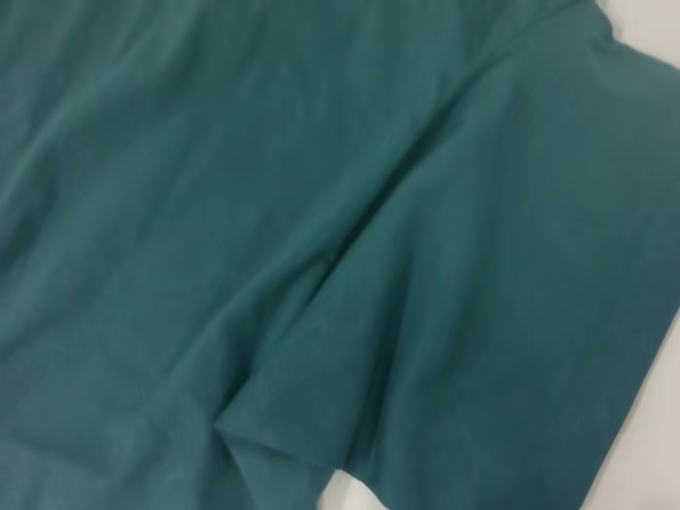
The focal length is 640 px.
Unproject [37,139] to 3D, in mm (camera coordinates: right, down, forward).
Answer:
(-120, -46, 253)

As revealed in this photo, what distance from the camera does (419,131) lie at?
0.795ft

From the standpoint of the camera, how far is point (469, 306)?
0.747 feet

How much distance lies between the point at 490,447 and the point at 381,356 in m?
0.047

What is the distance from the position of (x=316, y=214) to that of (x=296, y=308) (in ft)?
0.118

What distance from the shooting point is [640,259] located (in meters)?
0.226

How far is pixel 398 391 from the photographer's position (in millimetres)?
223

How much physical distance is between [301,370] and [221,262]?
0.050 meters

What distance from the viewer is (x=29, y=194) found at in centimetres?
24.7

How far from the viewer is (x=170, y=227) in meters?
0.241

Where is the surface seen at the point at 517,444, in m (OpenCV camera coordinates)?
(0.057, 0.063, 0.216)

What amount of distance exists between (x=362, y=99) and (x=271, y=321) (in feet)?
0.300

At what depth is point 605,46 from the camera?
245mm

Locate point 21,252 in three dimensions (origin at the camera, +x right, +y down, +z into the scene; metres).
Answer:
(-0.122, -0.002, 0.243)

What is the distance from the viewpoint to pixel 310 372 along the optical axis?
8.83 inches

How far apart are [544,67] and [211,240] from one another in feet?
0.460

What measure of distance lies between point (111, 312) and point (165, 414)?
0.043m

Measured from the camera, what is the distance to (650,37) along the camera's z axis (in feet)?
0.805
